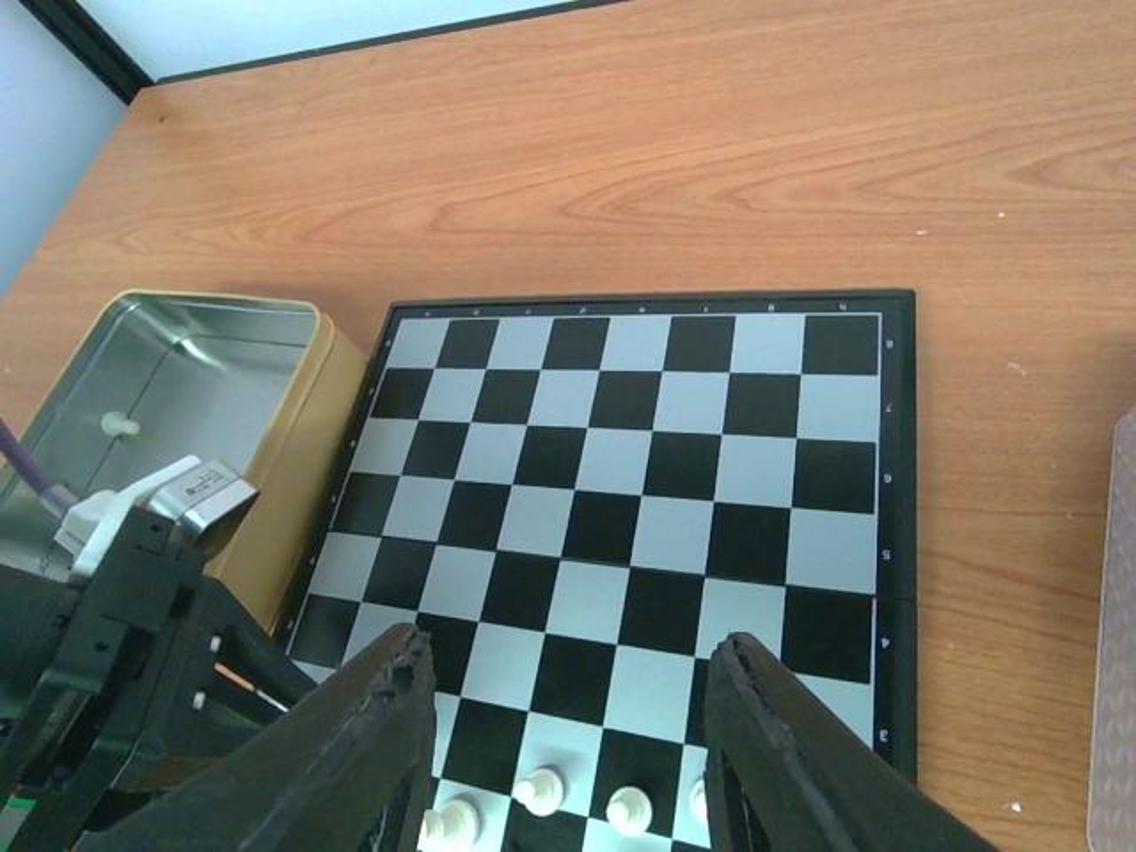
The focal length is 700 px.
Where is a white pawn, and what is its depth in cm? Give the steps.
Pixel: (538, 790)
Edge pixels: (529, 776), (555, 812)
Size in pixels = sqrt((555 - 529)**2 + (812 - 776)**2) = 44 px
True size ~ 1.6 cm
Depth = focal length * true size / size in pixels = 700 * 1.6 / 44 = 25.5 cm
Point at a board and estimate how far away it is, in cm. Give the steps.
Pixel: (586, 489)
Edge pixels: (298, 576), (912, 570)
Size in pixels = sqrt((912 - 298)**2 + (576 - 570)**2) = 614 px
True size ~ 27.8 cm
Depth = focal length * true size / size in pixels = 700 * 27.8 / 614 = 31.7 cm
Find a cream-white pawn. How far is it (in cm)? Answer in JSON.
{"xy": [451, 826], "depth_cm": 26.8}
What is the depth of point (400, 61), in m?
0.56
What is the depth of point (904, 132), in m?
0.37
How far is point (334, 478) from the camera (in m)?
0.37
